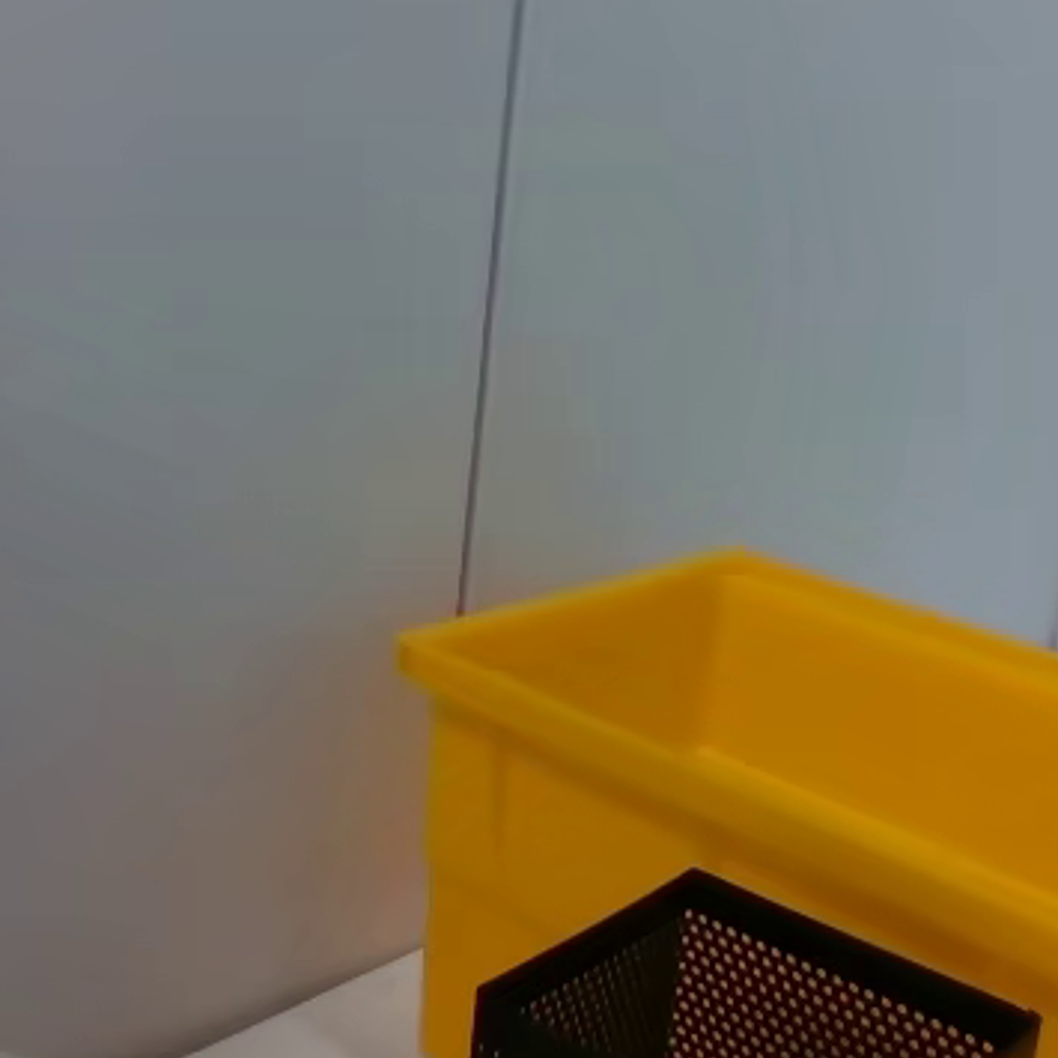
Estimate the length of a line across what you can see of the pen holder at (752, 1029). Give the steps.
Actual span ≈ 9.9 cm
Edge pixels: (475, 1008), (1020, 1008)
Apparent span = 1020 − 475 = 545 px
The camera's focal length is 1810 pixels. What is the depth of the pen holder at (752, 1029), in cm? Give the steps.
Depth = focal length × actual span / apparent span = 1810 × 9.9 / 545 = 32.9 cm
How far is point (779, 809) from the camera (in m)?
0.375
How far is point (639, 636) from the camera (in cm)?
51.0
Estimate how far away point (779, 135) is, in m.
0.576
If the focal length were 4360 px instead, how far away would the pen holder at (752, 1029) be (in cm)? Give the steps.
Depth = focal length × actual span / apparent span = 4360 × 9.9 / 545 = 79.2 cm
